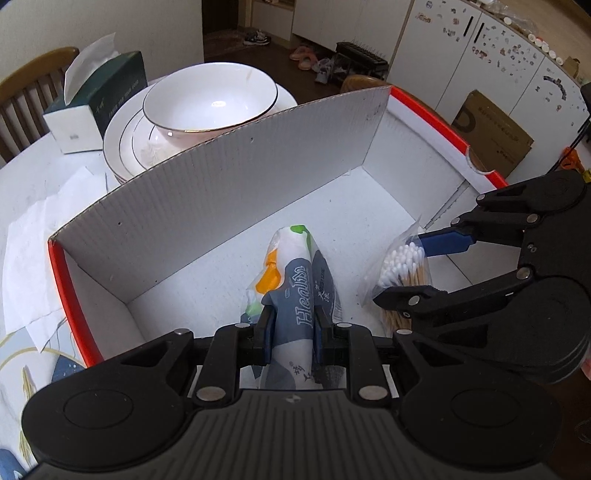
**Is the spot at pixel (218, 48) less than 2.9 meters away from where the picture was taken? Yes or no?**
Yes

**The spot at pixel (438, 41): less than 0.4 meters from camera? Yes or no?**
No

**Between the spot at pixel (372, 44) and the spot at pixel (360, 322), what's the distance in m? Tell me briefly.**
Estimated: 1.948 meters.

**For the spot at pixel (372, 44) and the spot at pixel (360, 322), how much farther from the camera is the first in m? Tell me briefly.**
Estimated 1.240 meters.

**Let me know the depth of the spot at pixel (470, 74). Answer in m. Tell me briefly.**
Estimated at 1.098 meters.

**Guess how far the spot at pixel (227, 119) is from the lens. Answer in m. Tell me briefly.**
Around 0.221 meters.

